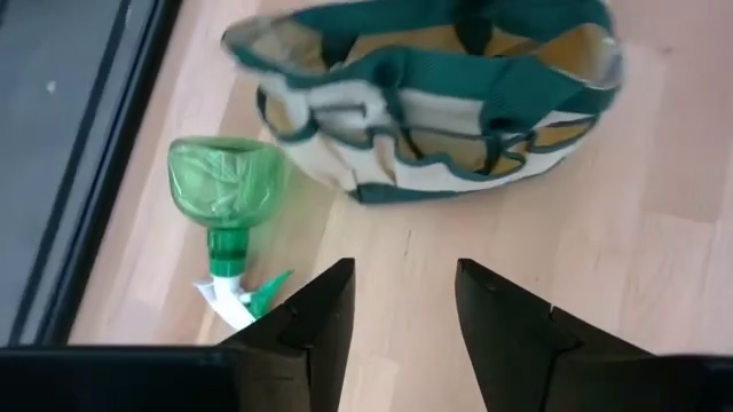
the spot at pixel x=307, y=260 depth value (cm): 32.7
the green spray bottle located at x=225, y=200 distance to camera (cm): 28.4
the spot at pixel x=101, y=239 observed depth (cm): 38.4
